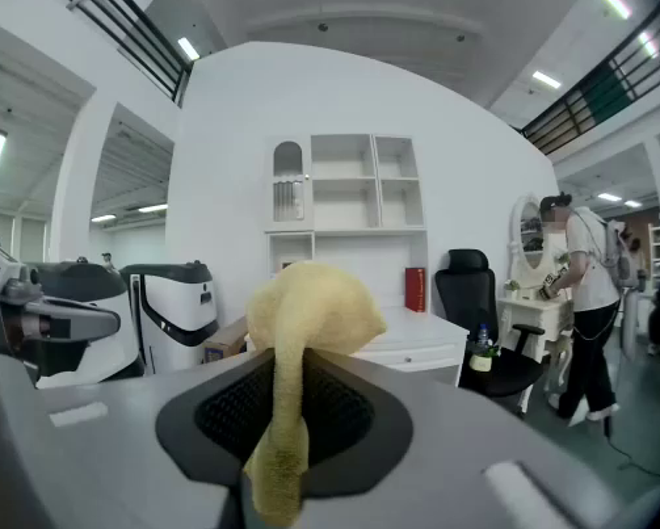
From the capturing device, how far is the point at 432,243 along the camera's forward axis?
1380 millimetres

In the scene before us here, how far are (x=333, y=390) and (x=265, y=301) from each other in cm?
6.3

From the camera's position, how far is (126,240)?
274.8 centimetres

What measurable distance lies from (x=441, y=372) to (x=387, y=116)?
69.32 inches

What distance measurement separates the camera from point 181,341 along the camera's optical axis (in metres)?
0.90

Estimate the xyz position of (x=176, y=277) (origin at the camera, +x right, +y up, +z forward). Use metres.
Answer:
(-0.879, -0.086, 0.940)

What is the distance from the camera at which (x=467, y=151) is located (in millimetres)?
1385

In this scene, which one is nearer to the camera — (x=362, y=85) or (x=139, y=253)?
(x=362, y=85)

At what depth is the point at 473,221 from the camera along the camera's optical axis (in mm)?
1384

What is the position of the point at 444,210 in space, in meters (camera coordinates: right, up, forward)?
(0.854, 0.385, 1.378)

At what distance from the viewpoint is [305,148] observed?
1111mm

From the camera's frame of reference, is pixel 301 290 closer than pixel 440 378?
Yes

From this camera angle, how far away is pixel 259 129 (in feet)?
4.55

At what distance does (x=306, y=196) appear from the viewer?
1116mm

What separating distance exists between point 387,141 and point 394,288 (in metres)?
1.01

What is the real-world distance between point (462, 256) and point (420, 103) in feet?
4.34

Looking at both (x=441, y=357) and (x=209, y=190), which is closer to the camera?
(x=441, y=357)
